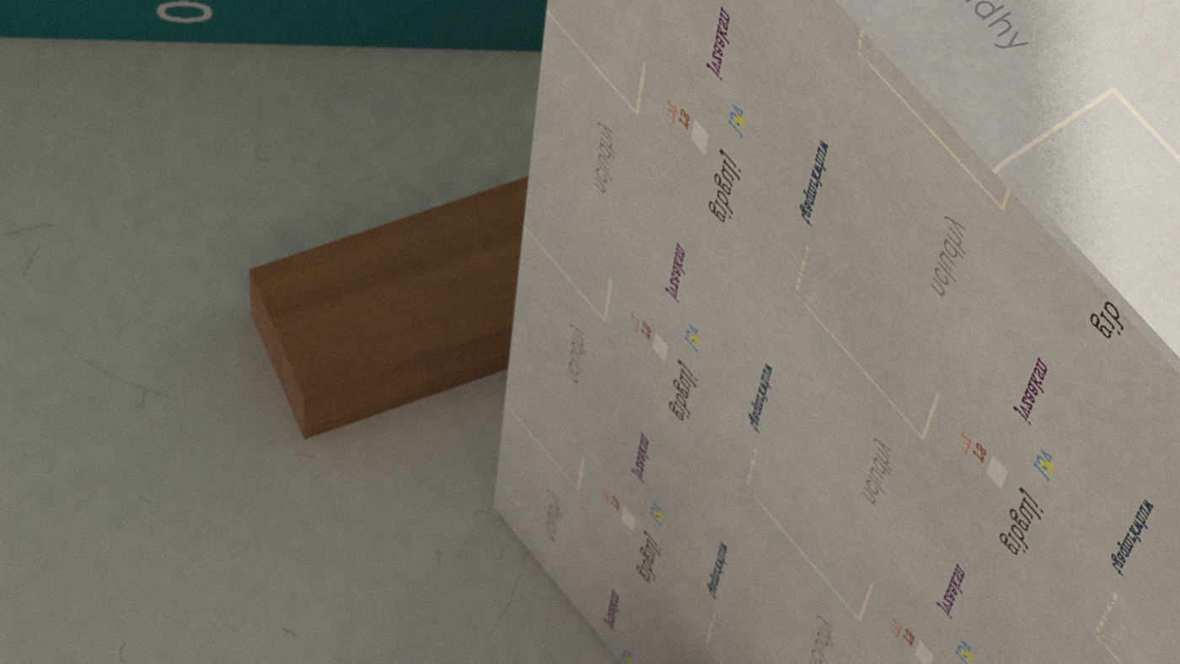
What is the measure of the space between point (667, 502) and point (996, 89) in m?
0.139

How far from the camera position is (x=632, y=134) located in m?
0.422

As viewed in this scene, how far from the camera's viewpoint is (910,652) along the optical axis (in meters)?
0.438

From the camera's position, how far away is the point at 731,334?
43.1 centimetres

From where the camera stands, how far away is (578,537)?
0.522m

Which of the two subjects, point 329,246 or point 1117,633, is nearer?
point 1117,633

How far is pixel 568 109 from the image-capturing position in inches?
17.11

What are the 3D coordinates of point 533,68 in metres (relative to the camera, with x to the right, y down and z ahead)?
(-0.009, -0.044, 0.586)

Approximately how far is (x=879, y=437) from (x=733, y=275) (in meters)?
0.027

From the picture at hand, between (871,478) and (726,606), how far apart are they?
0.231ft

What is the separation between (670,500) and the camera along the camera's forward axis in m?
0.480

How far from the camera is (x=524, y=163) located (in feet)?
1.896

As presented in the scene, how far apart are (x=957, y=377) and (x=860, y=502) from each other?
4.5cm

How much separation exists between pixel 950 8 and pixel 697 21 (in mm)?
39

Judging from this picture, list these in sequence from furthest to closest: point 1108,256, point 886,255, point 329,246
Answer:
point 329,246 > point 886,255 > point 1108,256

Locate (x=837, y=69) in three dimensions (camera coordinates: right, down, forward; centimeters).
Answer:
(2.6, -2.7, 36.8)

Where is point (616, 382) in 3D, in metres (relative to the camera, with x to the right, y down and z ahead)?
(0.004, 0.007, 0.473)

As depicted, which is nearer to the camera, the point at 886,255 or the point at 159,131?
the point at 886,255

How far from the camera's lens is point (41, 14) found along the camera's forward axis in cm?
57.5

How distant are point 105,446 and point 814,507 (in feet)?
0.495

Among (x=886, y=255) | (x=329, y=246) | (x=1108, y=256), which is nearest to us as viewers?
(x=1108, y=256)

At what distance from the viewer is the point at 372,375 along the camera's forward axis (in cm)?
54.2
